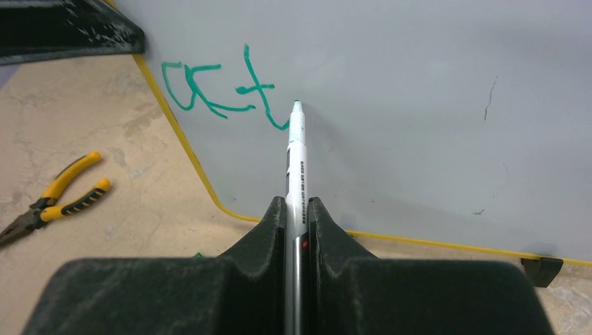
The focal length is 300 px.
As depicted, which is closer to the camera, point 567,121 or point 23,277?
point 567,121

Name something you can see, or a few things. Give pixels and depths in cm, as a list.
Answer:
- white marker pen [296,157]: 14.4 cm

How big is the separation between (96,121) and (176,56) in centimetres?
31.1

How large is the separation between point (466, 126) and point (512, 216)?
8.6 centimetres

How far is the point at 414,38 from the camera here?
0.442 ft

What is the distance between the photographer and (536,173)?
0.567ft

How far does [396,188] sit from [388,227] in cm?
4.8

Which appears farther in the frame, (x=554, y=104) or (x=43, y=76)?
(x=43, y=76)

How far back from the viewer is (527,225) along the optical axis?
0.674 feet

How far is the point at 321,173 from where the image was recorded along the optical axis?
0.703 ft

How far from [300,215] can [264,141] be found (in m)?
0.089

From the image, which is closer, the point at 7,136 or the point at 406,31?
the point at 406,31

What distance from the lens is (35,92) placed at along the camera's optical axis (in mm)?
454

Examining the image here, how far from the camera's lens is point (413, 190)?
0.205 m

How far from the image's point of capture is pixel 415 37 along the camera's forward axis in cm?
13.4

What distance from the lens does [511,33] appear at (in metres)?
0.125

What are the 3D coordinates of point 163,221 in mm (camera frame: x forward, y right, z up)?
(322, -147, -53)

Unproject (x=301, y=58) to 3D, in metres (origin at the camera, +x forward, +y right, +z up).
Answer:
(0.154, 0.000, 0.058)
